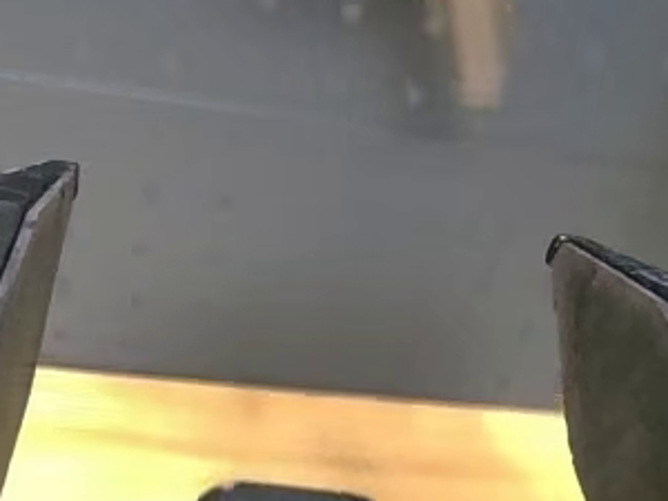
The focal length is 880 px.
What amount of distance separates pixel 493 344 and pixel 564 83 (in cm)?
11.0

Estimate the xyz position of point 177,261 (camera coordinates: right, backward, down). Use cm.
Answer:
(-5.2, -28.6, 0.4)

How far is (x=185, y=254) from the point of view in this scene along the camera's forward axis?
28.5cm

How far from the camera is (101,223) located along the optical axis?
0.272 meters

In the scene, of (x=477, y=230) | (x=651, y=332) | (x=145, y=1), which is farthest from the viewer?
(x=477, y=230)

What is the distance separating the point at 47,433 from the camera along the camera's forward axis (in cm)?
30.4

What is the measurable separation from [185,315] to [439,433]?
0.103 meters

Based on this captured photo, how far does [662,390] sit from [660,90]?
0.180 metres

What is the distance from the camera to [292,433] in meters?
0.320

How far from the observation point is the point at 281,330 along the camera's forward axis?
1.027ft

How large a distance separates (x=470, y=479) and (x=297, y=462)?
0.060m

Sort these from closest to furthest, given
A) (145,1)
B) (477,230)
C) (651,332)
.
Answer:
(651,332)
(145,1)
(477,230)

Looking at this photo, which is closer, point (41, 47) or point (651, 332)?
point (651, 332)

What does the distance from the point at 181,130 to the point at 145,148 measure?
12mm

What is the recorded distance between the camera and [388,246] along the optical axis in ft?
0.950

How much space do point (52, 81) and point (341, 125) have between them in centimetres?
8.2

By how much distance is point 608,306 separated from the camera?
0.113 m

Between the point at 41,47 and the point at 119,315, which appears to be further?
the point at 119,315

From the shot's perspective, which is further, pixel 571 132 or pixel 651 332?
pixel 571 132

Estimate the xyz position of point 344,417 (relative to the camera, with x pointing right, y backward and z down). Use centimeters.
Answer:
(0.2, -32.9, 6.1)

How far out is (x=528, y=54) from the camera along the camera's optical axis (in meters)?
0.244

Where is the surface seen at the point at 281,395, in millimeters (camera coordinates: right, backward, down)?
(-21, -332, 54)

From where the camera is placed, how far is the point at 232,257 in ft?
0.943
